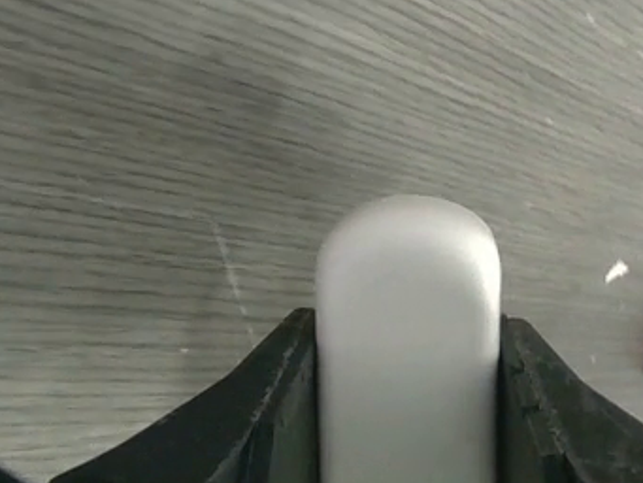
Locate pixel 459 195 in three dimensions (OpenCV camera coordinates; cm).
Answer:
(3.2, -1.1, 18.8)

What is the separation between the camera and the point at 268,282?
0.17 metres

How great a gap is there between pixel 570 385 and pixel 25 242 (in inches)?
3.45

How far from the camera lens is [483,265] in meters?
0.12

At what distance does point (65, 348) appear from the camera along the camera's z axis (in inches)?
5.93

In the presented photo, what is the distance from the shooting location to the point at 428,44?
16.0cm

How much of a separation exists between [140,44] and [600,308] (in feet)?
0.59

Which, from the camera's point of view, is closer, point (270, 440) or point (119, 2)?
point (270, 440)

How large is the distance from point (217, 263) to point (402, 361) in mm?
53

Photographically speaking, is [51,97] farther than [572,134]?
No

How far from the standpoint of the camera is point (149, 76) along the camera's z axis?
13.2 centimetres

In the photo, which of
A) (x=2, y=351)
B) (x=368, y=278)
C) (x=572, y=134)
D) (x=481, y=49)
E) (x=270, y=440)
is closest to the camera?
(x=270, y=440)

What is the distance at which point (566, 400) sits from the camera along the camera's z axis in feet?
0.32

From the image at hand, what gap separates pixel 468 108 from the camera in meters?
0.17

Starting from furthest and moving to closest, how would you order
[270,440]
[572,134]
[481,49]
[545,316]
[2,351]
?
1. [545,316]
2. [572,134]
3. [481,49]
4. [2,351]
5. [270,440]

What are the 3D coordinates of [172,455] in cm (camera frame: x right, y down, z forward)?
(-1.5, 2.2, 8.5)

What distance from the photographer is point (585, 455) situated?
80mm

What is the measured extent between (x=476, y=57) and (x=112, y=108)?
0.08 m

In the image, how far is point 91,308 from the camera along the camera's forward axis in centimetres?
14.9

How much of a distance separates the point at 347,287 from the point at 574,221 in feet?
0.41

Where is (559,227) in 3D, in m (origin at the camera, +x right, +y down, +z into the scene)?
(0.065, -0.004, 0.218)

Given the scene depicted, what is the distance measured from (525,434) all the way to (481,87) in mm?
99

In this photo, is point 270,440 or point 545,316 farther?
point 545,316
